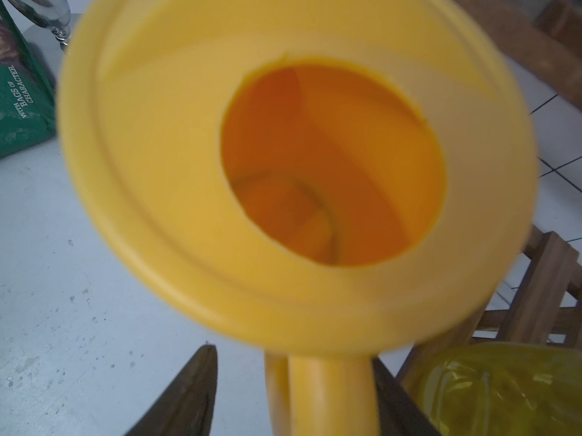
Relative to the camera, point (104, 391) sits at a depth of 23 cm.
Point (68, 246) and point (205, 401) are 30 cm apart.
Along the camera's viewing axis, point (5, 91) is 27 cm out.
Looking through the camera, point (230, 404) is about 25 cm away.
